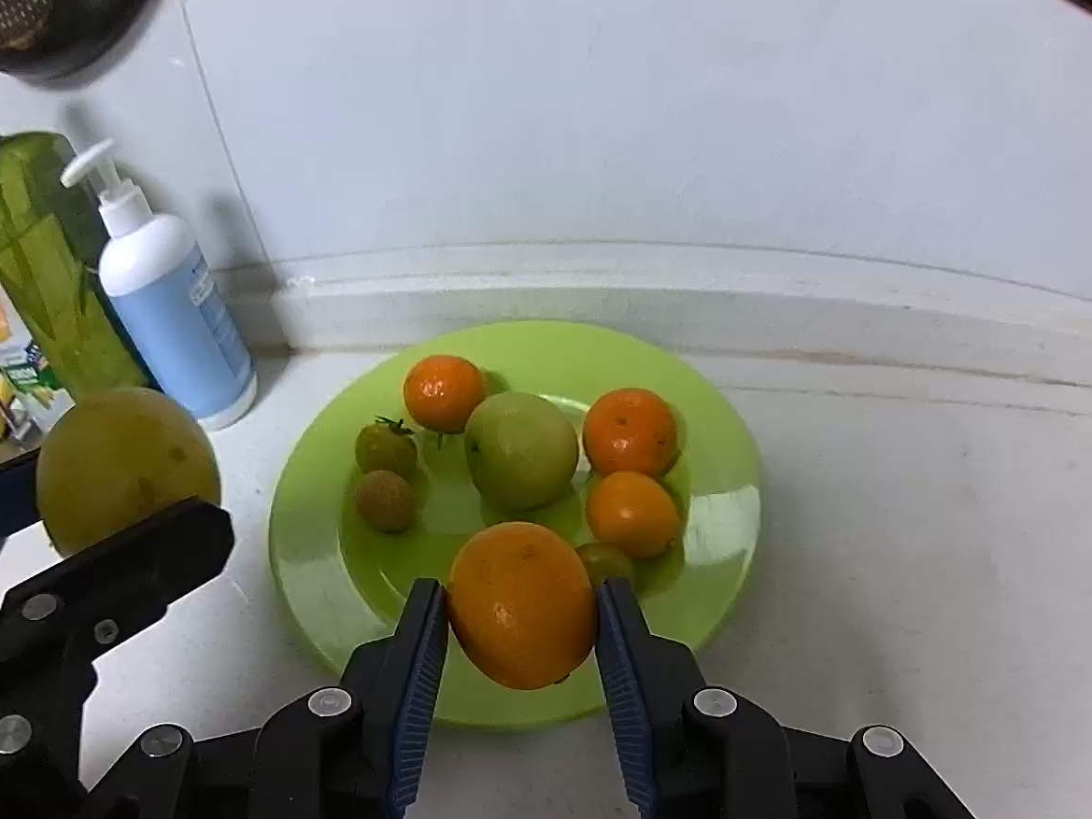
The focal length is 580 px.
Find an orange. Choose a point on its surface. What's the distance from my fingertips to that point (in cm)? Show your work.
Where the fingertips would meet: pixel (524, 597), depth ≈ 12.9 cm
Orange: pixel (519, 586), depth ≈ 11.1 cm
Ahead = object depth − fingertip depth = 11.1 − 12.9 = -1.8 cm
Right of the fingertips ≈ -0.1 cm
Down from the fingertips ≈ -0.7 cm
Total distance = √(ahead² + right² + down²) = √((-1.8)² + (-0.1)² + (-0.7)²) = 1.9 cm
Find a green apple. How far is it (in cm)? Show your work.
Position in the image: (519, 439)
Edge pixels: (516, 392), (528, 509)
Size in the image = √((528 − 516)² + (509 − 392)²) = 118 px
Real size ≈ 4.9 cm
Distance from the camera = focal length × real size / size in the image = 580 × 4.9 / 118 = 24.1 cm
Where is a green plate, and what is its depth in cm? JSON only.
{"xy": [343, 578], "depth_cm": 23.4}
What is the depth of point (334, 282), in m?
0.343
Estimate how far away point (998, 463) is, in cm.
24.1
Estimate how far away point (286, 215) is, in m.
0.313
